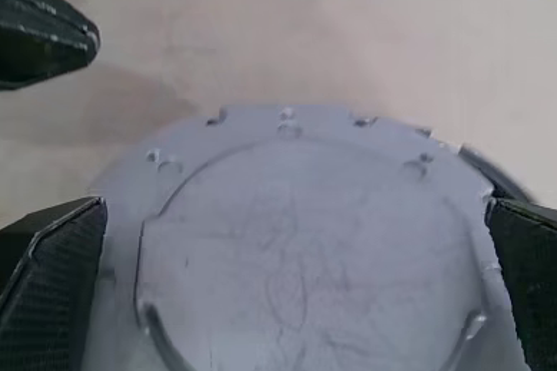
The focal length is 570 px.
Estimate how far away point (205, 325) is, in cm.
8.6
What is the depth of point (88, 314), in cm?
9.1
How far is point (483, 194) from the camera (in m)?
0.107
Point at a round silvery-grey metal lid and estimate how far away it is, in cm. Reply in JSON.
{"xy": [304, 343], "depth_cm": 8.5}
